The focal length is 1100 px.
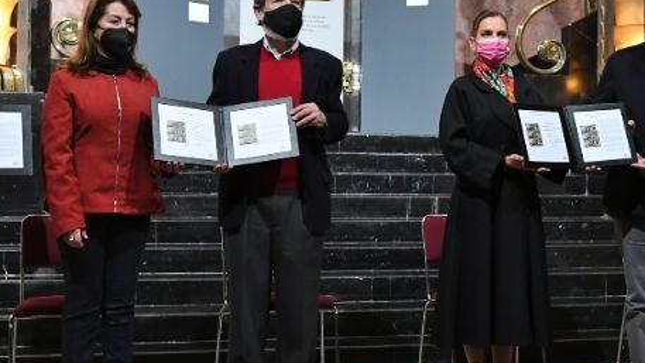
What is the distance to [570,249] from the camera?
6599 millimetres

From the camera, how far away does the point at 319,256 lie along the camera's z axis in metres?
4.47

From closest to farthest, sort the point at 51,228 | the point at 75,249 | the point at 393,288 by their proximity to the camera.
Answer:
the point at 75,249, the point at 51,228, the point at 393,288

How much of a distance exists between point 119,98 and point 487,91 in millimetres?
1490

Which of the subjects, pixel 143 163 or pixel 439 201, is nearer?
pixel 143 163

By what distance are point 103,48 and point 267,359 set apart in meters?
2.02

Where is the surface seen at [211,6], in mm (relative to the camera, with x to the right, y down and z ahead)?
(-978, -1550, 9874)

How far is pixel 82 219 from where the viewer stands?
4.16 metres

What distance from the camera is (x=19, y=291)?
5.63m

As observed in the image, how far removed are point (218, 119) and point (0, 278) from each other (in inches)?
90.0

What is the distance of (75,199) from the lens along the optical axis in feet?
13.6

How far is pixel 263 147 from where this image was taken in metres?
4.20

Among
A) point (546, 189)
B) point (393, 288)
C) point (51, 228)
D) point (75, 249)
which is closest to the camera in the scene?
point (75, 249)

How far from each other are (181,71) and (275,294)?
18.0 feet

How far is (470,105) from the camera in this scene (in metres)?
4.55

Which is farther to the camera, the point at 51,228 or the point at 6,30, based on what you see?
the point at 6,30

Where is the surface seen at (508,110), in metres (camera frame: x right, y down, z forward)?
(0.78, -0.30, 4.54)

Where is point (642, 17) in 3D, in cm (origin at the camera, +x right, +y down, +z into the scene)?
(248, -127, 832)

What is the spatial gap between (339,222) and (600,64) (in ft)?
9.74

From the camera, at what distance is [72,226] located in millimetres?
4122

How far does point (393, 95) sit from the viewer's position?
1022 cm

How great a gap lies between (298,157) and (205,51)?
5.62m

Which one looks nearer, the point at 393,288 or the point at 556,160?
the point at 556,160
